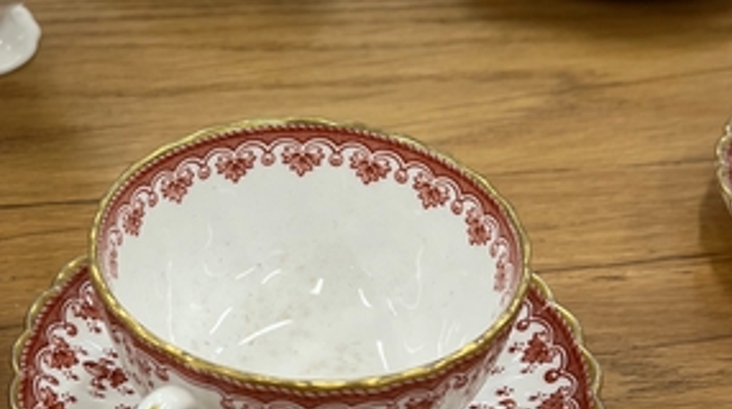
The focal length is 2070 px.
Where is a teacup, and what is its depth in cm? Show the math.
Position in the image: (300, 300)
Endpoints: (116, 341), (525, 249)
Size in pixels = √((525 − 116)² + (341 − 249)²) = 419 px
Physical size ≈ 11.2 cm
Depth = focal length × physical size / size in pixels = 2070 × 11.2 / 419 = 55.3 cm
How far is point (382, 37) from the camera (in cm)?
70.5
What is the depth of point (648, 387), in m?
0.557
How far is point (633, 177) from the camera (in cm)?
63.4
